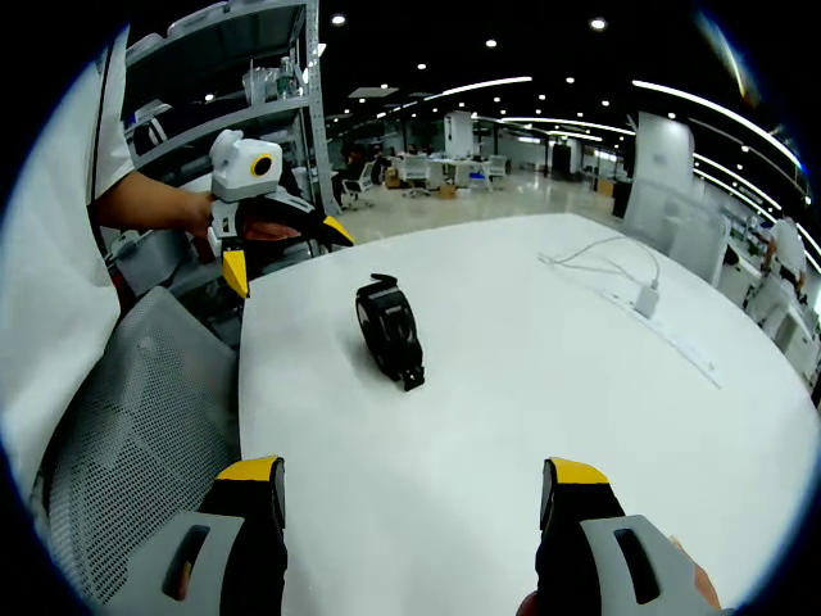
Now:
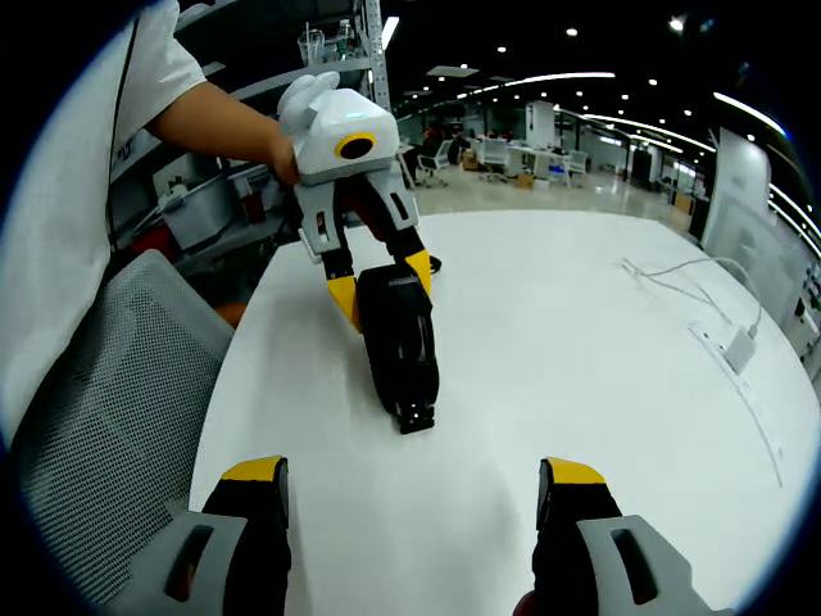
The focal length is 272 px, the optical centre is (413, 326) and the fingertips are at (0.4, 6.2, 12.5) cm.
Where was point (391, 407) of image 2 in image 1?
[394, 375]
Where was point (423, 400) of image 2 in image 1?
[417, 365]
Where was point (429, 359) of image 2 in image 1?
[414, 339]
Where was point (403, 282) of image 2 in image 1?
[390, 292]
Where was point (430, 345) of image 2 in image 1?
[414, 329]
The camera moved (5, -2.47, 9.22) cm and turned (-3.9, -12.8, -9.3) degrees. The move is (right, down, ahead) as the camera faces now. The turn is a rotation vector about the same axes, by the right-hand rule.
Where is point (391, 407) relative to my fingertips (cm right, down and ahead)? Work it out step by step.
In image 1: (394, 375)
Lens distortion: small
Corrected for the turn = (394, 375) rotated by (3.9, 12.8, 9.3) degrees = (449, 358)
Disparity in x = 449 - 391 = 58 px
Pixels from centre = 449 - 413 = 36 px
Depth = (focal length × move right - pixels from centre × move ahead) / disparity = (272 × 5 - 36 × 9.22) / 58 = (1360 - 331.92) / 58 = 1028.08 / 58 = 17.7 cm
Right of the camera ≈ -1.5 cm
Down from the camera ≈ 5.5 cm
From the fingertips = (right, down, depth) - fingertips = (-1.5, 5.5, 17.7) - (0.4, 6.2, 12.5) = (-1.9, -0.7, 5.2) cm
Is that point where the fingertips would close? no
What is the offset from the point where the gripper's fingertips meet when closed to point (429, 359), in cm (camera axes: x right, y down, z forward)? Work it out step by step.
In image 1: (414, 339)
Lens distortion: small
Corrected for the turn = (414, 339) rotated by (3.9, 12.8, 9.3) degrees = (475, 326)
Disparity in x = 475 - 429 = 46 px
Pixels from centre = 475 - 413 = 62 px
Depth = (focal length × move right - pixels from centre × move ahead) / disparity = (272 × 5 - 62 × 9.22) / 46 = (1360 - 571.64) / 46 = 788.36 / 46 = 17.1 cm
Right of the camera = (x - centre x) × depth / focal length = (429 - 413) × 17.1 / 272 = 1.0 cm
Down from the camera = (y - centre y) × depth / focal length = (359 - 326) × 17.1 / 272 = 2.1 cm
From the fingertips = (right, down, depth) - fingertips = (1.0, 2.1, 17.1) - (0.4, 6.2, 12.5) = (0.6, -4.1, 4.6) cm
Is that point where the fingertips would close? no
